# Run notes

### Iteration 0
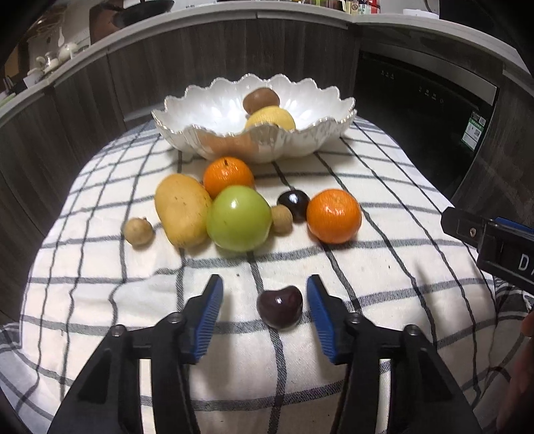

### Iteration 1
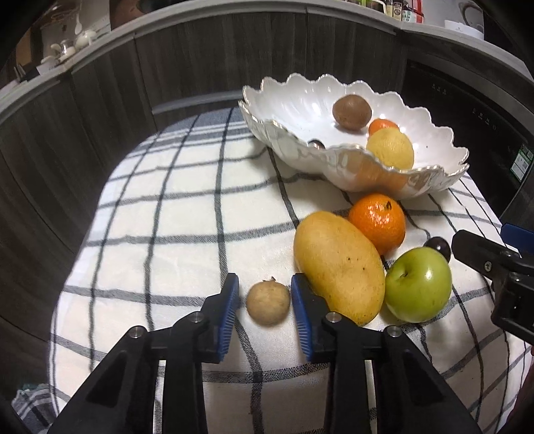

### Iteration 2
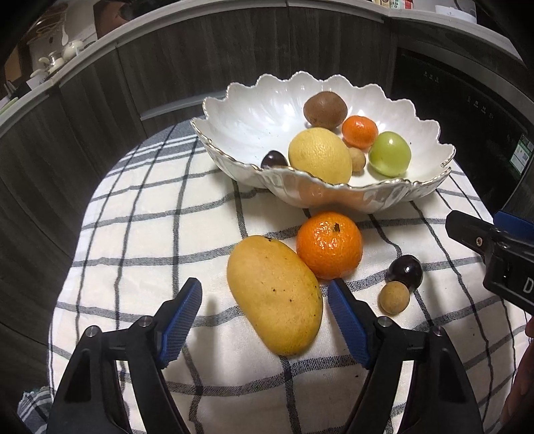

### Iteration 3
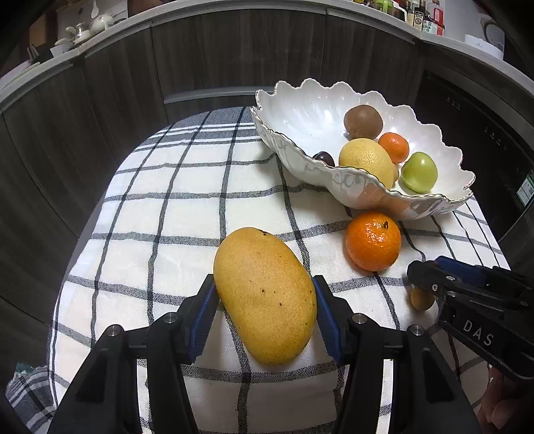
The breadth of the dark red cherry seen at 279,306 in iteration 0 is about 2.7 centimeters.
